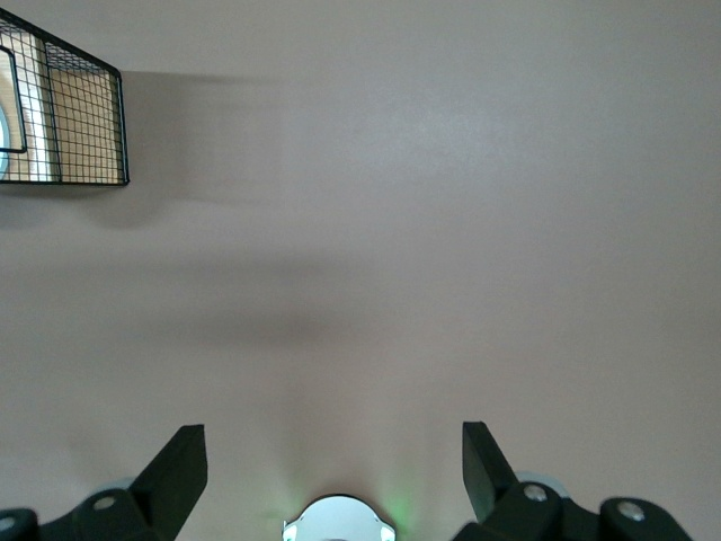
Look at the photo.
Prompt: Range to the spot at column 662, row 214? Give it in inches.
Response: 25.3

Prompt: From this vantage point, how far off is the spot at column 398, row 508? Give it in inches.
Response: 29.0

Prompt: Report the depth value at the spot at column 73, row 351. Give it in inches.
Response: 26.8

Prompt: Depth reading at the spot at column 255, row 244? Give it in inches.
Response: 25.6

Prompt: Where along the depth axis is the spot at column 194, row 301, counting from the camera? Give it in inches.
Response: 26.2

Prompt: From the camera, how far is the spot at column 228, row 268? Give it in inches.
Response: 25.8

Prompt: How far is the spot at column 251, row 319 from where the picture was taken? Give it in inches.
Response: 26.4

